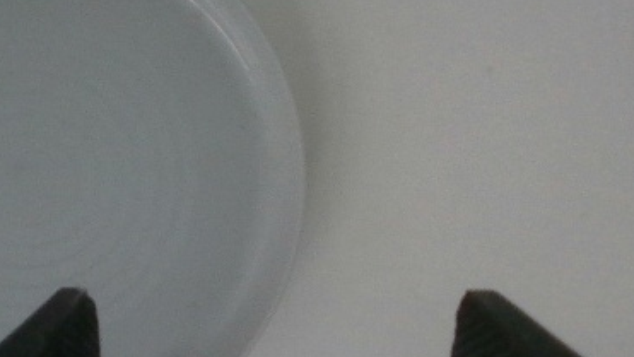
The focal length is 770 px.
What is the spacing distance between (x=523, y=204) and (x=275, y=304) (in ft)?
0.300

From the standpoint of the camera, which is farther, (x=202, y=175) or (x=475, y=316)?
(x=202, y=175)

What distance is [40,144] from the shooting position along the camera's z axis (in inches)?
10.02

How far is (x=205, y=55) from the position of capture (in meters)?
0.256

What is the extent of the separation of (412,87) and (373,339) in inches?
3.46

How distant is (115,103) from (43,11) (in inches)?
1.53

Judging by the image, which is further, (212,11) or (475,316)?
(212,11)

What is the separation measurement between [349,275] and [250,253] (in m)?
0.035

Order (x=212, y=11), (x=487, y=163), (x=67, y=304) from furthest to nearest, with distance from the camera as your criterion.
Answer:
(x=487, y=163), (x=212, y=11), (x=67, y=304)

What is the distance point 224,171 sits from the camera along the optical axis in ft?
0.861

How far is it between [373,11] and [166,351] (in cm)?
13.7

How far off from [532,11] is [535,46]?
0.040 ft

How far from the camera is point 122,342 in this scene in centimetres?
26.6

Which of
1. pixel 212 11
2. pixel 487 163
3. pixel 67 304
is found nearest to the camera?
pixel 67 304

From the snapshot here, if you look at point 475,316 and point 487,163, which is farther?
point 487,163

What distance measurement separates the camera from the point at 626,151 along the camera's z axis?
276 mm

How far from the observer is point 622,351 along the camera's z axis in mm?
283

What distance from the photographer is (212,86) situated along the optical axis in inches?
10.16

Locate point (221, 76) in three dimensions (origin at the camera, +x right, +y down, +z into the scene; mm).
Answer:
(-32, -35, 258)

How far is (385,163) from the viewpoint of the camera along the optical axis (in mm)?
269

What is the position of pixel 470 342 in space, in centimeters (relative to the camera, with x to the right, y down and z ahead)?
(2.1, 2.3, 11.2)

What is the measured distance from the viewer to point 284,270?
0.854 ft

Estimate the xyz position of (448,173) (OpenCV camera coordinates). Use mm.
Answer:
(45, -2, 272)
